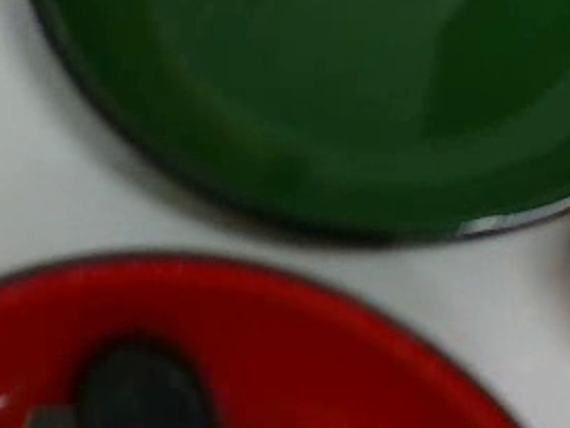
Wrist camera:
Question: Estimate the real-world distance between the point at [418, 362] and the point at [299, 310].
A) 12 centimeters B) 6 centimeters C) 23 centimeters D) 3 centimeters
Answer: D

Question: Estimate the real-world distance between the point at [397, 234] and the point at [168, 168].
A) 25 centimeters B) 7 centimeters C) 13 centimeters
Answer: B

Question: Estimate the real-world distance between the point at [40, 310] and the point at [397, 295].
A) 5 centimeters B) 10 centimeters
Answer: B

Question: Work out how far the point at [124, 397] is from the camera's viewpoint.
A) 8 centimeters B) 33 centimeters C) 16 centimeters D) 66 centimeters
Answer: B

